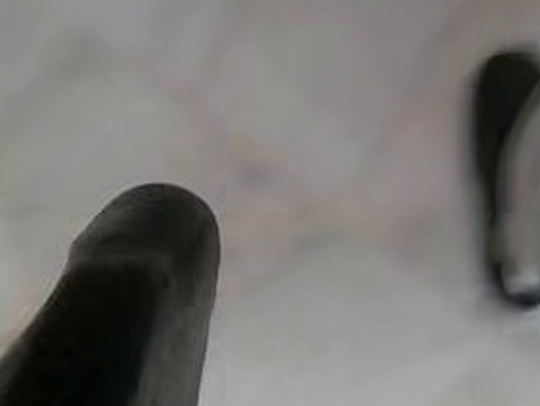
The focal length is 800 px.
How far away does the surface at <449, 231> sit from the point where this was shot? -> 58.1 cm
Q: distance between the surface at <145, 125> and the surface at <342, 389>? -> 25.1 cm
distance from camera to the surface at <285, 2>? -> 58.9 cm
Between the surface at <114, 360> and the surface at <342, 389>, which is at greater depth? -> The surface at <342, 389>
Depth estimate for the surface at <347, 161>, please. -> 59.1 cm
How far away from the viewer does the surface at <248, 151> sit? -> 60.6 cm
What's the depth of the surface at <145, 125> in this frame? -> 62.0 cm
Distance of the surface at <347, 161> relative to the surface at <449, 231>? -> 9.1 cm
